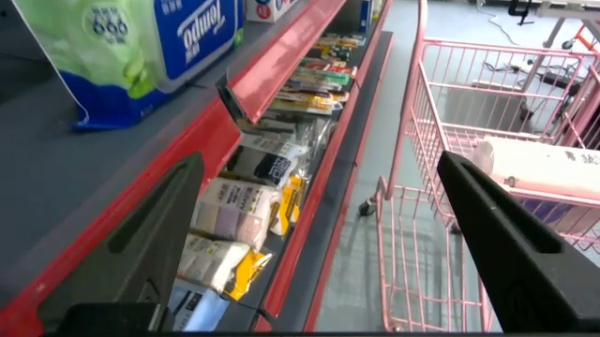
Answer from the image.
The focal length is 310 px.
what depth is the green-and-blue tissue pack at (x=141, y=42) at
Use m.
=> 0.181 m
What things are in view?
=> Red-edged shelves, packaged goods, a pink shopping cart and two dark gripper fingers are in view.
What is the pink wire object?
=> It is a shopping cart.
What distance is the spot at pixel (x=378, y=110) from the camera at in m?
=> 1.768 m
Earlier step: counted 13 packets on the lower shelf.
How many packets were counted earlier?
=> 13 packets were counted on the lower shelf.
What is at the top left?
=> A green, blue and white package
